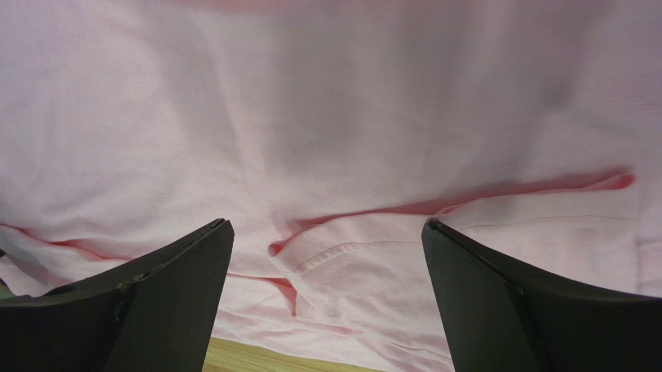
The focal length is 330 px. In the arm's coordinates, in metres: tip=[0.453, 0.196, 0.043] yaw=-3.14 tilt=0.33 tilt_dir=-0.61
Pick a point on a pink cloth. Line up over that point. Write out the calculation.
Pink cloth: pixel (322, 120)
Going straight down, the gripper lands at: (337, 193)
Gap right in the image ≈ -0.005 m
Gap up in the image ≈ 0.040 m
Image right, in the arm's axes = (cos(yaw), sin(yaw)) = (cos(-3.14), sin(-3.14)) = (-1.000, -0.002)
Image up, in the arm's axes = (-sin(yaw), cos(yaw)) = (0.002, -1.000)
Move = gap right * image right + gap up * image up = -0.005 * (-1.000, -0.002) + 0.040 * (0.002, -1.000) = (0.005, -0.040) m
Goal = tip + move = (0.453, 0.196) + (0.005, -0.040) = (0.458, 0.156) m
Length of the move = sqrt(0.005^2 + (-0.040)^2) = 0.040 m
Already lined up (within 0.02 m)? 0.040 >= 0.02, so no
